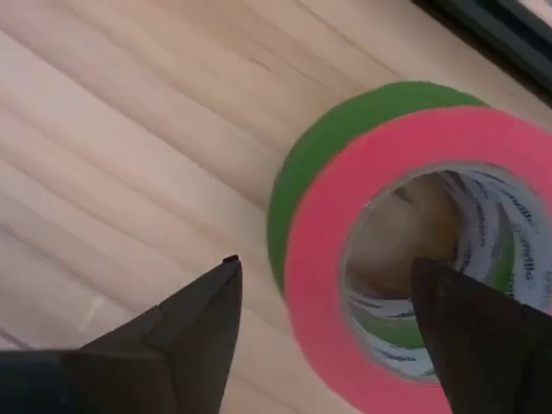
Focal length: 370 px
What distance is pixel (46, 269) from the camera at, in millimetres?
The depth is 211 mm.

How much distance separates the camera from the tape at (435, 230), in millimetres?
Roughly 202 mm from the viewpoint.

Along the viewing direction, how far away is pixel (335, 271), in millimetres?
Close to 133 mm.

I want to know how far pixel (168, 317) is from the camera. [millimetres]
It's roughly 67 mm from the lens.

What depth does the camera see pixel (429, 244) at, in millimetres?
202 mm.

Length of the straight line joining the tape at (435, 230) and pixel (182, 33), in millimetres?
About 172 mm, straight-line.

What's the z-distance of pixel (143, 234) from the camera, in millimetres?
It's roughly 207 mm from the lens.

